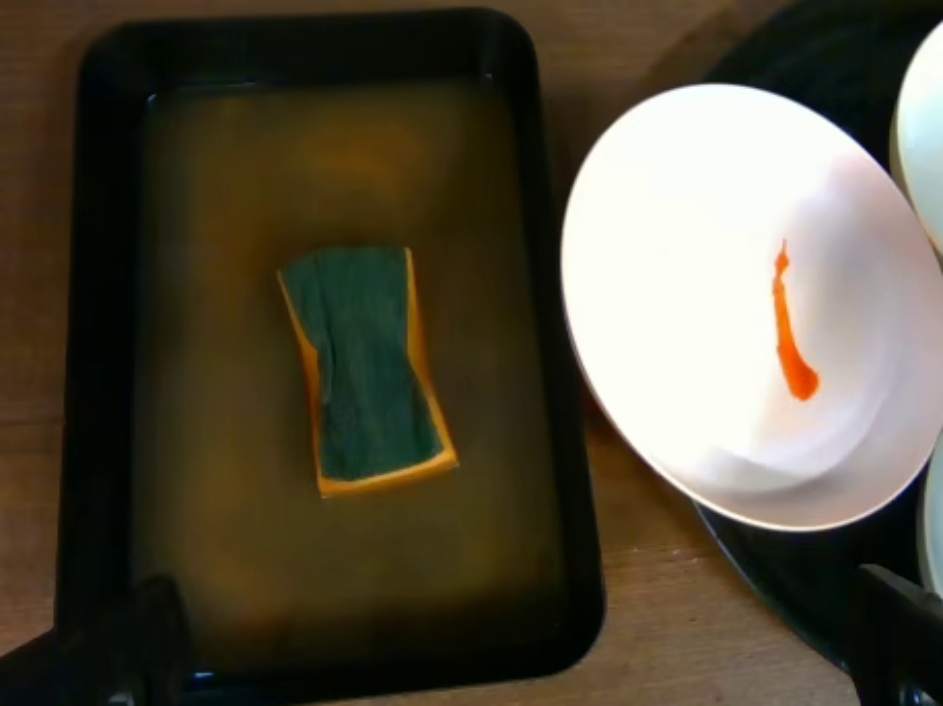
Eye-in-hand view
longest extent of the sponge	0.10 m
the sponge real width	0.05 m
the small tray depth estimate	0.27 m
